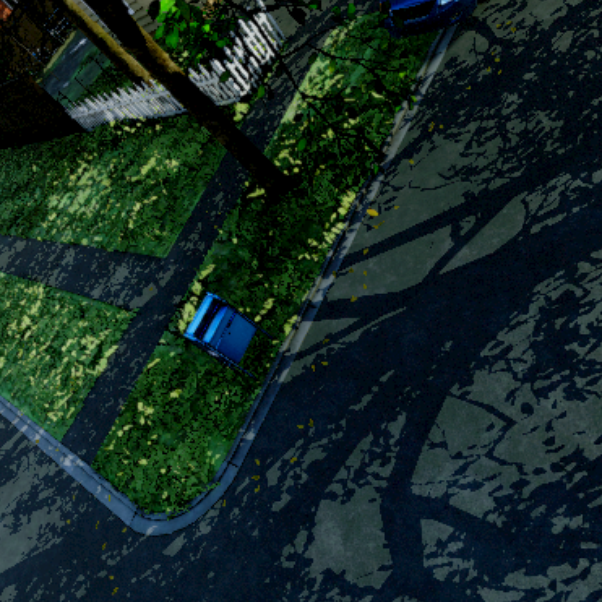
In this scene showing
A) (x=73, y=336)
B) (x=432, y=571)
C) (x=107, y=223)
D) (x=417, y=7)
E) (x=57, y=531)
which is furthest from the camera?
(x=107, y=223)

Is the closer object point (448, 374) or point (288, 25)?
point (448, 374)

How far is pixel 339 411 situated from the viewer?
6.44 metres

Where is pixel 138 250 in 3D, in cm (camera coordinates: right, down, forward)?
(-356, -109, 1129)

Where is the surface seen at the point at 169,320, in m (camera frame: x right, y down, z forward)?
(-2.41, 0.36, 9.38)

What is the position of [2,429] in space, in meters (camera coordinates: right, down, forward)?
(-6.43, 2.76, 10.86)

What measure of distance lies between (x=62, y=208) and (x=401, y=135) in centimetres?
1072

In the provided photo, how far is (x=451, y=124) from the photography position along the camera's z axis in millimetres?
7996

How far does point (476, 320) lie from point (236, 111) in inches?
308

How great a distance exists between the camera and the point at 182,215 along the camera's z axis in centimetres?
1101

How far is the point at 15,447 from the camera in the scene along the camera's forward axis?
10207 mm

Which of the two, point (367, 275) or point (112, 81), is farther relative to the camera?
point (112, 81)

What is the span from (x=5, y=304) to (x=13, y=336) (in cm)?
170

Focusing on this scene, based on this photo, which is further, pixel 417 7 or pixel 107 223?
pixel 107 223

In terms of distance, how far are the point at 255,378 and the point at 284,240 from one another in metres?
2.41

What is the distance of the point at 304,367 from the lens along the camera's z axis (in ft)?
23.4

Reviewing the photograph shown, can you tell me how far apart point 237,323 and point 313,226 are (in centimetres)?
215

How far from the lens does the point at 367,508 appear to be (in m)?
5.60

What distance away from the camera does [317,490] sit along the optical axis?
19.8ft

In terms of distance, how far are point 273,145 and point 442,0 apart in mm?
3761

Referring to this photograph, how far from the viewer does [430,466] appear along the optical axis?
17.9ft

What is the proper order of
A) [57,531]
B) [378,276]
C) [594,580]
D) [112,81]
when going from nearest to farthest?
[594,580]
[378,276]
[57,531]
[112,81]

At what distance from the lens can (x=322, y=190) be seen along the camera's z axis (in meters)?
8.72
